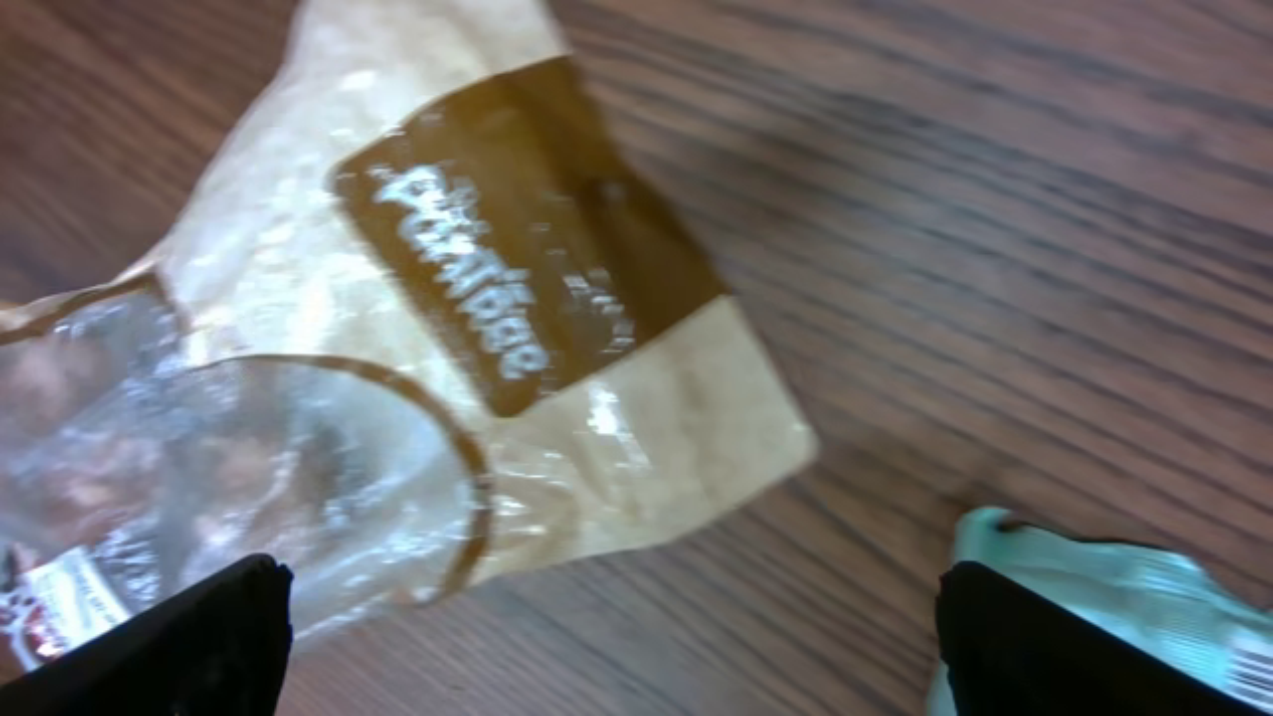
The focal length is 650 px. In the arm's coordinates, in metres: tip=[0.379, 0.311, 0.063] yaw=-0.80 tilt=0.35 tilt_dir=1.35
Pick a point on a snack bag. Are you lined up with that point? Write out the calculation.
Snack bag: pixel (418, 384)
Going straight down, the gripper lands at: (679, 473)
Error right in the image: about -0.059 m
Error up in the image: about 0.020 m
Image right, in the arm's axes = (cos(yaw), sin(yaw)) = (cos(-0.80), sin(-0.80)) = (0.697, -0.717)
Image up, in the arm's axes = (-sin(yaw), cos(yaw)) = (0.717, 0.697)
Move = error right * image right + error up * image up = -0.059 * (0.697, -0.717) + 0.020 * (0.717, 0.697) = (-0.027, 0.056) m
New position = tip + move = (0.379, 0.311) + (-0.027, 0.056) = (0.352, 0.367) m
Distance to move = sqrt((-0.027)^2 + 0.056^2) = 0.062 m
Lined up (within 0.02 m)? 0.062 >= 0.02, so no
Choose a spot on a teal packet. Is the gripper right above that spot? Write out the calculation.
Teal packet: pixel (1134, 587)
Going straight down, the gripper lands at: (679, 473)
Error right in the image: about 0.096 m
Error up in the image: about -0.020 m
Image right, in the arm's axes = (cos(yaw), sin(yaw)) = (cos(-0.80), sin(-0.80)) = (0.697, -0.717)
Image up, in the arm's axes = (-sin(yaw), cos(yaw)) = (0.717, 0.697)
Move = error right * image right + error up * image up = 0.096 * (0.697, -0.717) + (-0.020) * (0.717, 0.697) = (0.053, -0.083) m
New position = tip + move = (0.379, 0.311) + (0.053, -0.083) = (0.432, 0.228) m
Distance to move = sqrt(0.053^2 + (-0.083)^2) = 0.098 m
Lined up (within 0.02 m)? 0.098 >= 0.02, so no
